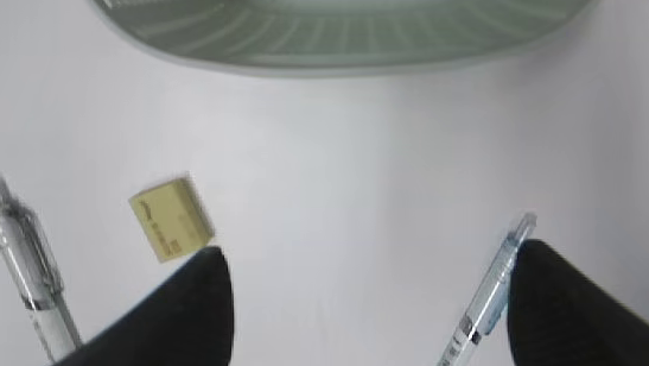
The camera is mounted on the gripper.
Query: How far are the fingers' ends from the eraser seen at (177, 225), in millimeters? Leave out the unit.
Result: 150
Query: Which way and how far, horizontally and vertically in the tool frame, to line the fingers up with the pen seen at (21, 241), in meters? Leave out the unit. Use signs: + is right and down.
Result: -0.147, 0.059
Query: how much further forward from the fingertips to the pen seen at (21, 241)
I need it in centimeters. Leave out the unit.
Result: 11.9
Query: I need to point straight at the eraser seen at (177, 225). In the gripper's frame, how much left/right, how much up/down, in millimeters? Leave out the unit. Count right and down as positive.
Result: -80, 51
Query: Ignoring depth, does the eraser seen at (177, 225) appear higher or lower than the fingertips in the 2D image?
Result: higher
